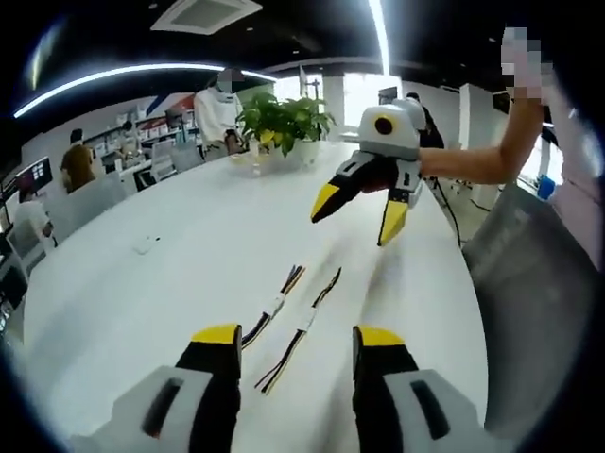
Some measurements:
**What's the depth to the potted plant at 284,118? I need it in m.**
0.620 m

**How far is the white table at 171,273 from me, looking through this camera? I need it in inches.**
10.5 in

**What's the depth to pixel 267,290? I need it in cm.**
24.4 cm

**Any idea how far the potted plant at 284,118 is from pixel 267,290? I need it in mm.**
615 mm

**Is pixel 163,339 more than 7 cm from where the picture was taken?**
yes

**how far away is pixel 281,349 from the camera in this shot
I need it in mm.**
174 mm

